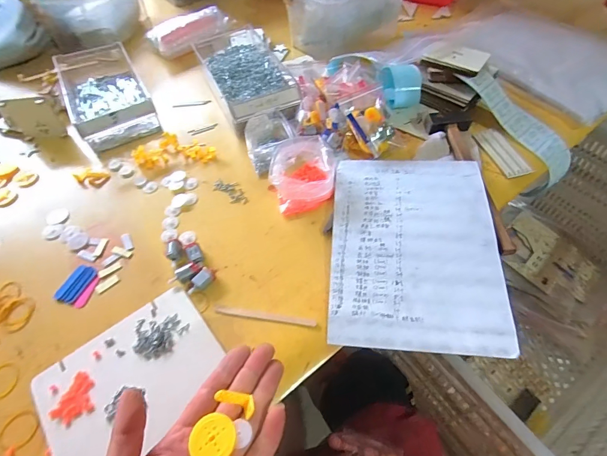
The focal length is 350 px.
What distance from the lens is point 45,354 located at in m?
0.40

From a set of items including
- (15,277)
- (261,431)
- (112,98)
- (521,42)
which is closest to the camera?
(261,431)

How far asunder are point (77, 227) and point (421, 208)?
0.48m

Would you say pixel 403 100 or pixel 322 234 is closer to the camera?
pixel 322 234

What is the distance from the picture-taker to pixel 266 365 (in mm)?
306

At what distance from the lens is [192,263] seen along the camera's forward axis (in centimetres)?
44.3

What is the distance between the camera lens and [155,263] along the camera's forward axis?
0.47 metres

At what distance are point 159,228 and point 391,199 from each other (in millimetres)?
326

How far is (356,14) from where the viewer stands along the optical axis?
0.69m

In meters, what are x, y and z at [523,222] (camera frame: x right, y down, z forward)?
(0.568, -0.013, 0.912)

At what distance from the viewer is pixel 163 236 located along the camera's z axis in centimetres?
48.1

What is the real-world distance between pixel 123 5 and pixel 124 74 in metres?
0.23

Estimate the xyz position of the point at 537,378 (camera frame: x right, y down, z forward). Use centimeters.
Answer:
(47.7, 30.7, 72.0)

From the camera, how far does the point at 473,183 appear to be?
1.619 feet

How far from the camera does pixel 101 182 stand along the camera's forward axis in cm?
56.2

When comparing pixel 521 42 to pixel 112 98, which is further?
pixel 521 42

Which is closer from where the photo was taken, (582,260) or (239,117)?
(239,117)

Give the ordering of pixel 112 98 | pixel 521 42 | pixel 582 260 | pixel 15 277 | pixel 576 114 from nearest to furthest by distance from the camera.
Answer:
pixel 15 277 → pixel 576 114 → pixel 112 98 → pixel 521 42 → pixel 582 260

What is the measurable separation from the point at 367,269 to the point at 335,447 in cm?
23.1

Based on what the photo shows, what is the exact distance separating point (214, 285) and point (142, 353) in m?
0.11

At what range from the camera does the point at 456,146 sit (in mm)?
547

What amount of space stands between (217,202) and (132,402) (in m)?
0.30

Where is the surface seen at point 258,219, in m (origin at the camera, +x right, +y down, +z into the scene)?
(-0.063, -0.011, 0.497)
